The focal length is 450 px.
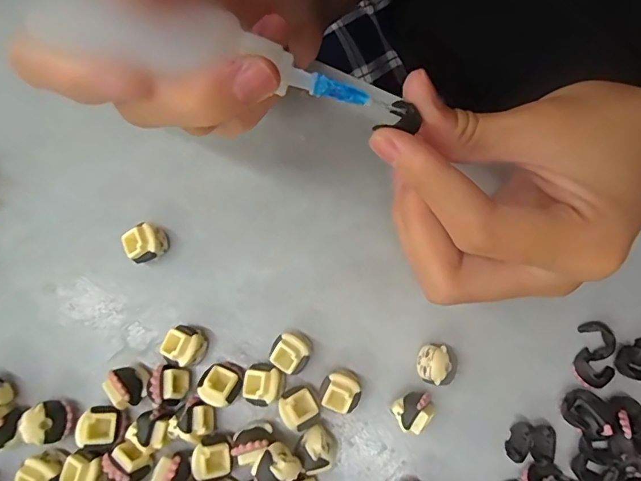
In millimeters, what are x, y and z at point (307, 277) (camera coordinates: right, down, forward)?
(-6, 17, 200)

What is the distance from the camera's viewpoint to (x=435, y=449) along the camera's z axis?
0.180 metres

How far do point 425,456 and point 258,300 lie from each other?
0.096m

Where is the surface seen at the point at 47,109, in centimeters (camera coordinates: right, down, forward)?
(-13.0, -6.2, 22.4)

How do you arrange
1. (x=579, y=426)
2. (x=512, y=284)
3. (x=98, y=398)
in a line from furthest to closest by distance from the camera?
(x=98, y=398) > (x=579, y=426) > (x=512, y=284)

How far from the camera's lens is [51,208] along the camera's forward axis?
21.6cm

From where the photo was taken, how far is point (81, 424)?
0.588ft

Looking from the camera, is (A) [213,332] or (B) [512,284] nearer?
(B) [512,284]

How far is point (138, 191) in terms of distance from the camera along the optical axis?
21.3 cm

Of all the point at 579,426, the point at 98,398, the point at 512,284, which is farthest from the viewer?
the point at 98,398

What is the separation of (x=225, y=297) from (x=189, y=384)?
0.125 feet

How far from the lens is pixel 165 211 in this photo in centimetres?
21.1

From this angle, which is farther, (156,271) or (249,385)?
(156,271)

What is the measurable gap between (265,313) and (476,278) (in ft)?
0.312

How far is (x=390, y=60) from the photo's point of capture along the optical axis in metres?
0.383

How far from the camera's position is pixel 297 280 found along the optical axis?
0.200m

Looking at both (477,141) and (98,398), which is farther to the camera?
(98,398)

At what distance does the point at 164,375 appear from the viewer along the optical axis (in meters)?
0.183

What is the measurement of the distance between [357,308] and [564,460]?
4.12 inches

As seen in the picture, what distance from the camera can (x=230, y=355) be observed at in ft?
0.644

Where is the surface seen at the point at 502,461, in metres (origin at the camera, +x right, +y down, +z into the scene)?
(0.074, 0.090, 0.177)

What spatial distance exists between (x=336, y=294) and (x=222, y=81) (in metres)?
0.105
